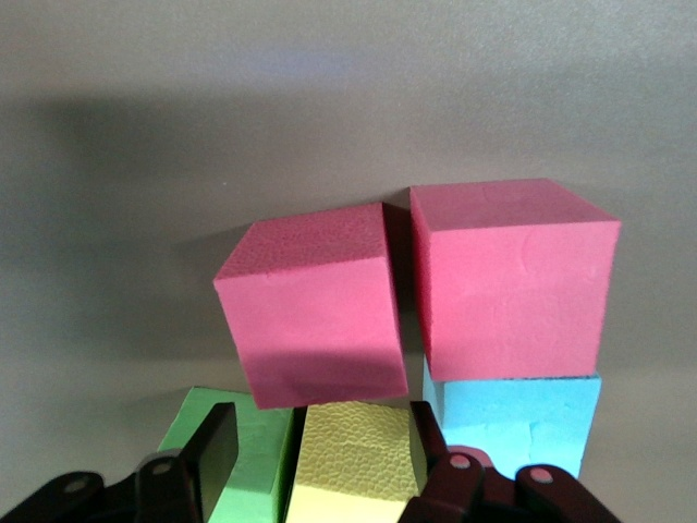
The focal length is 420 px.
Estimate how far the tilted red block at x=310, y=316 lies from the sky blue block at x=512, y=418 in the physical scene. Use millimeters. Answer in JSON.
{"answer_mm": 91}
If you stretched a string from the point at x=315, y=61 straight to the green block at x=259, y=449, how long would it be? Use millimeters. Answer in JSON.
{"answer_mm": 180}
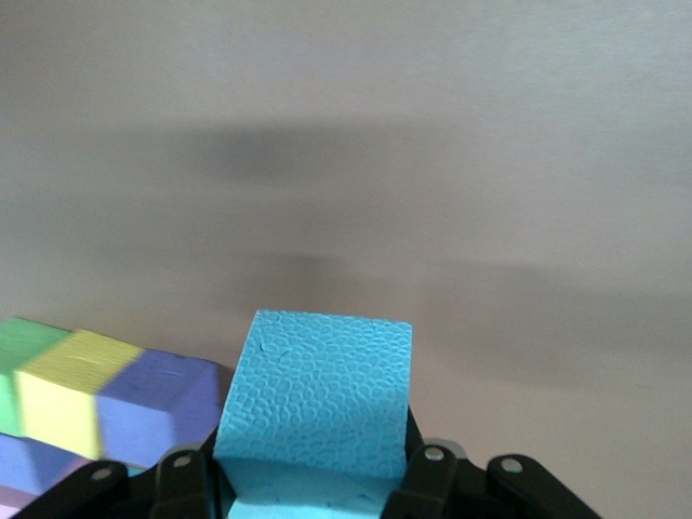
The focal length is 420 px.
Estimate how far the point at x=505, y=267 lies from the sky-blue cube at x=316, y=400 in the physical scene. Use millimeters. Answer in JSON.
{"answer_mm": 167}
If you stretched a string from the point at x=662, y=325 straight to the point at x=529, y=463, how long would it be? Use millimeters. Answer in JSON.
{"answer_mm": 195}
